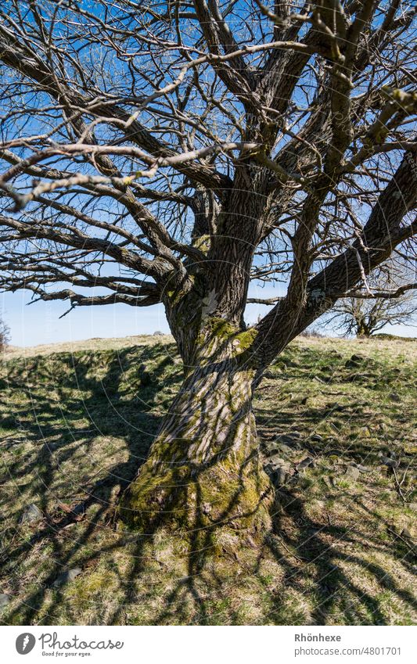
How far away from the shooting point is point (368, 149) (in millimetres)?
3100

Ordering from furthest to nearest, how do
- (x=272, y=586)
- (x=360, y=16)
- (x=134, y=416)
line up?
(x=134, y=416), (x=272, y=586), (x=360, y=16)

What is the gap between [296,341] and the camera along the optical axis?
1024 centimetres

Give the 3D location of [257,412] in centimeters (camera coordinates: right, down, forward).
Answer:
(79, 131, 675)

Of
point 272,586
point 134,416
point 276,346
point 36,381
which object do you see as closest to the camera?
point 272,586

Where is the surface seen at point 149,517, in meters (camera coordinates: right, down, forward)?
(-0.56, 1.78, 3.99)

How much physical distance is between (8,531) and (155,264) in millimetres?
3543

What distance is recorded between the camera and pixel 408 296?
11.8m

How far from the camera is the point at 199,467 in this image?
421 centimetres

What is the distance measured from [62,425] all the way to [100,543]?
3.50 metres

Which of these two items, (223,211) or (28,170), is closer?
(28,170)

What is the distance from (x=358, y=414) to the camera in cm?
621

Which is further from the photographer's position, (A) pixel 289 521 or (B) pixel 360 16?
(A) pixel 289 521

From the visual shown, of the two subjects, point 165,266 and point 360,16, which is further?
point 165,266

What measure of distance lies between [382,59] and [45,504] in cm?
582

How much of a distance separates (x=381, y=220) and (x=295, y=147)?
1436 millimetres

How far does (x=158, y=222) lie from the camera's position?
4797 mm

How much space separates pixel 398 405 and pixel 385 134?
4.62 metres

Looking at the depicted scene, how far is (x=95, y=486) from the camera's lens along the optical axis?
197 inches

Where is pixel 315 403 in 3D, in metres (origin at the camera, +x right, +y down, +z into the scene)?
(1.74, 1.16, 6.75)

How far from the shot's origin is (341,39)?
2732mm

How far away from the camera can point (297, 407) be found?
22.2ft

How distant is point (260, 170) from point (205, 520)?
3.93 meters
